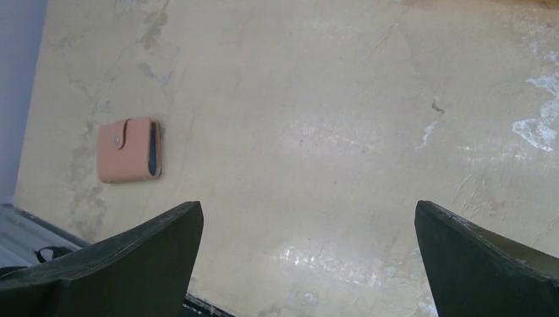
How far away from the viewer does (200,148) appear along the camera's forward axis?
0.452m

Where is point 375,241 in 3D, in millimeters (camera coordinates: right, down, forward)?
(89, 76, 334)

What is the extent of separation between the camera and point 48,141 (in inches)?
24.86

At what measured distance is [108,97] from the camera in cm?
55.2

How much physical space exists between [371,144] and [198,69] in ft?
0.795

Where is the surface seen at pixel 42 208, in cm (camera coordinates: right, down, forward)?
(-38.4, 8.0, 63.2)

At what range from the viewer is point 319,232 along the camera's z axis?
1.196 ft

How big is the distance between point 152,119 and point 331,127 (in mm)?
258

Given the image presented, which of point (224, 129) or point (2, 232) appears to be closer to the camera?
point (224, 129)

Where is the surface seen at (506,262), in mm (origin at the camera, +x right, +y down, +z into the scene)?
(51, 23, 79)

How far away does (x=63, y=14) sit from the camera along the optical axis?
626 millimetres

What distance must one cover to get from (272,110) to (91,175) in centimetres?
32.4

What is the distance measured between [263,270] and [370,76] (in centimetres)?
22.9

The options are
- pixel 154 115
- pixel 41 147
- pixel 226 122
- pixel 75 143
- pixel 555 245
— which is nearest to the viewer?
pixel 555 245

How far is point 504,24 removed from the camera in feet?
0.921

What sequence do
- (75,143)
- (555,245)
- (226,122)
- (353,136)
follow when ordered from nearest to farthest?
1. (555,245)
2. (353,136)
3. (226,122)
4. (75,143)

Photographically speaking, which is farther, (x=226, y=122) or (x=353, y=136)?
(x=226, y=122)

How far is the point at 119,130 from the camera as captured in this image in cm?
49.8

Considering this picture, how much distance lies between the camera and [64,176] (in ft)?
1.971

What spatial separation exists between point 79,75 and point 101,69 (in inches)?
2.17

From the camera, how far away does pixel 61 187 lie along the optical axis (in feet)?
1.985

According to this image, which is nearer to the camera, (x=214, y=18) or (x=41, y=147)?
(x=214, y=18)

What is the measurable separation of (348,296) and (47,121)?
0.567 meters
